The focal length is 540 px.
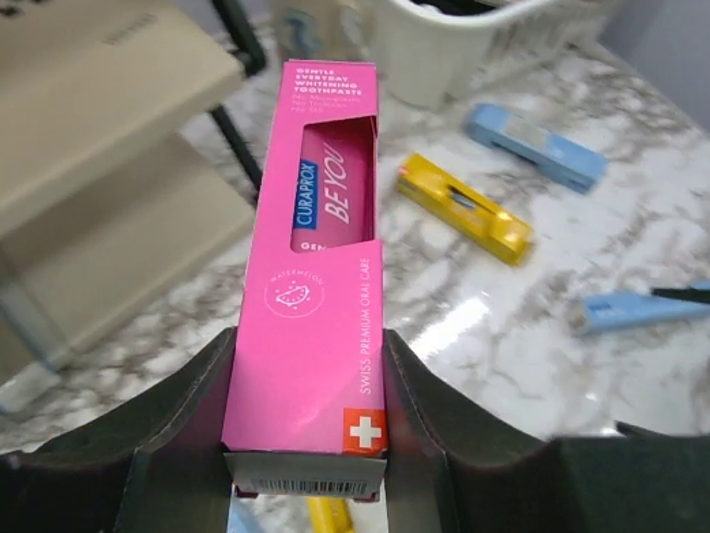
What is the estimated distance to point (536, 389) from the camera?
1.792ft

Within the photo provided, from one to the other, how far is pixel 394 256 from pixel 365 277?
0.455 metres

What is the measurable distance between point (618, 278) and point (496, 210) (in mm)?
161

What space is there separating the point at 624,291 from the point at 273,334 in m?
0.570

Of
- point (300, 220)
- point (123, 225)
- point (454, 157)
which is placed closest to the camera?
point (300, 220)

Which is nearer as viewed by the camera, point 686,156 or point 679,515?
point 679,515

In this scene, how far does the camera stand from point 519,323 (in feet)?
1.890

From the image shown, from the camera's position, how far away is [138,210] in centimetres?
56.4

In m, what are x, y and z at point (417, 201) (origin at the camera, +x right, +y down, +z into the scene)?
(0.072, -0.076, 0.626)

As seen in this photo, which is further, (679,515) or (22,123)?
(22,123)

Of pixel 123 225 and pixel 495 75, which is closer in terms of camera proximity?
pixel 123 225

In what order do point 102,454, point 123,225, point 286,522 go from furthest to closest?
point 123,225, point 286,522, point 102,454

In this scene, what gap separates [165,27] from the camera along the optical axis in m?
0.405

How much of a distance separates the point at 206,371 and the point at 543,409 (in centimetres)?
49.8

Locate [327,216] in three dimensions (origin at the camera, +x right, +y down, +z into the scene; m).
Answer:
(-0.009, -0.016, 0.171)

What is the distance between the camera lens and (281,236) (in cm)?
15.4

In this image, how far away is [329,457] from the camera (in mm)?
115

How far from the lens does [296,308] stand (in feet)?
0.453

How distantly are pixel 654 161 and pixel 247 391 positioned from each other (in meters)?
0.718

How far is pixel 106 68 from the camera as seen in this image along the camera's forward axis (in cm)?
38.4

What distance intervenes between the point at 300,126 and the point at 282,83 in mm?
26

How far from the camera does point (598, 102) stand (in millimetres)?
727

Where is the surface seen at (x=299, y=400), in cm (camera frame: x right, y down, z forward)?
(-1.3, 3.1, 12.2)
